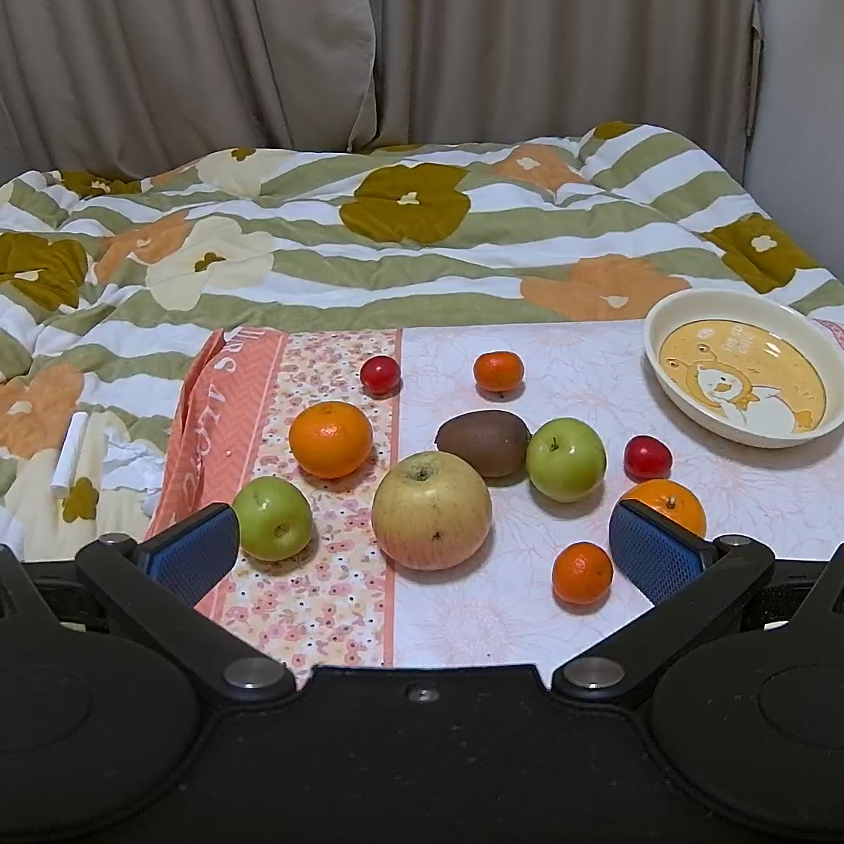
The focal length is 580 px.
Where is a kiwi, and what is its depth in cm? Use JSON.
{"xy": [483, 443], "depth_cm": 38.1}
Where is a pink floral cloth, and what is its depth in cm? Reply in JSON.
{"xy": [727, 481], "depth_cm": 37.5}
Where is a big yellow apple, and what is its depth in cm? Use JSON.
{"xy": [431, 508], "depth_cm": 31.4}
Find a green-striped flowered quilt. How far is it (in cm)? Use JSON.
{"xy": [355, 242], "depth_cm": 102.5}
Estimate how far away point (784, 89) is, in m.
1.10
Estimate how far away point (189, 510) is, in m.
0.37
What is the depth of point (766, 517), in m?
0.35
